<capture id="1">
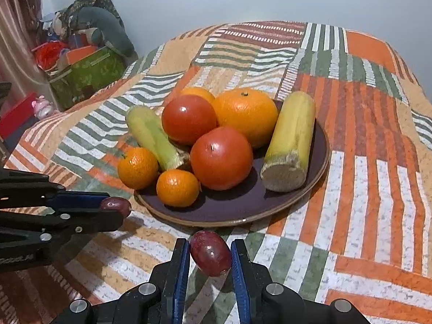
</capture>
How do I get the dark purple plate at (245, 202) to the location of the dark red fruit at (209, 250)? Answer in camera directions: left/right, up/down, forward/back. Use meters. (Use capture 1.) 0.029 left / 0.021 down / 0.063 back
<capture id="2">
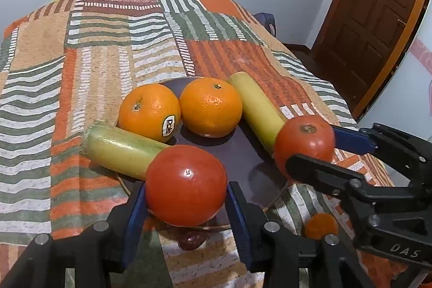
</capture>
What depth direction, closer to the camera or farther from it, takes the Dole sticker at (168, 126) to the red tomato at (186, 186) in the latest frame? closer
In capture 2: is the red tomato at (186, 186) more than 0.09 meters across nope
